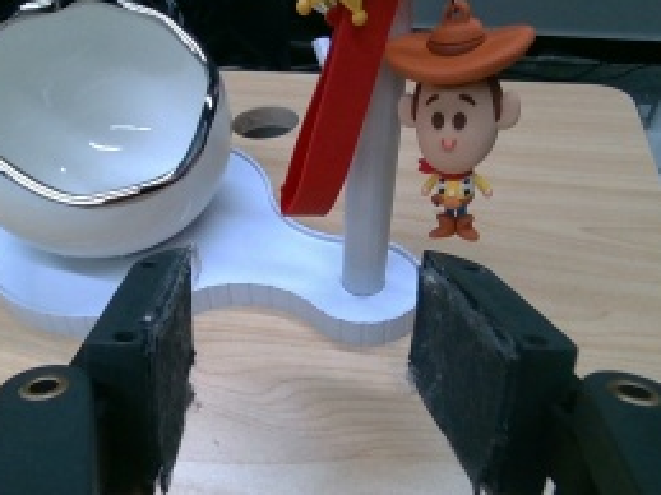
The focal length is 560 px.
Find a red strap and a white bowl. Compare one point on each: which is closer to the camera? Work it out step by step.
Red strap: at (330, 131), depth ≈ 18.0 cm
White bowl: at (90, 116), depth ≈ 31.9 cm
Comparison: 18.0 < 31.9
Answer: red strap
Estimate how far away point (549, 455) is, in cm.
7.6
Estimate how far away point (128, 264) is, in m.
0.291
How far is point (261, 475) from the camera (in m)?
0.211
